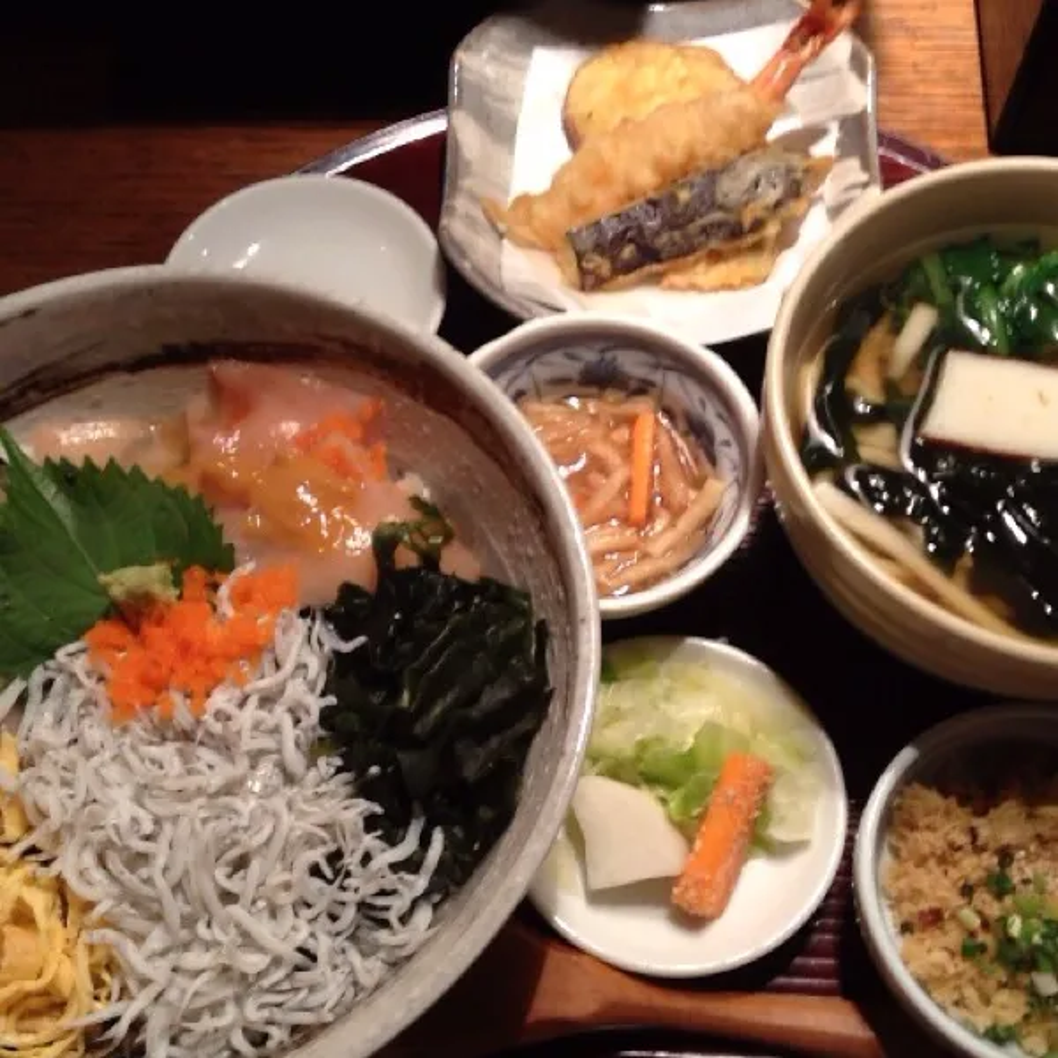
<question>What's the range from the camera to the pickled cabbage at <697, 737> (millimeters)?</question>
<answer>It's 550 mm away.</answer>
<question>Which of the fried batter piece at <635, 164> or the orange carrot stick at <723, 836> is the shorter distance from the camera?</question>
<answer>The orange carrot stick is nearer.</answer>
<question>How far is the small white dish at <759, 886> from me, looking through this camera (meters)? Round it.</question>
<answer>About 0.54 m.</answer>
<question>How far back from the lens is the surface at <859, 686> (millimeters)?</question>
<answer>The camera is 561 mm from the surface at <859, 686>.</answer>
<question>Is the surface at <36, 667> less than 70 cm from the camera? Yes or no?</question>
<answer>yes</answer>
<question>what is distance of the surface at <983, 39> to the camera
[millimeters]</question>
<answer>665 mm, roughly.</answer>
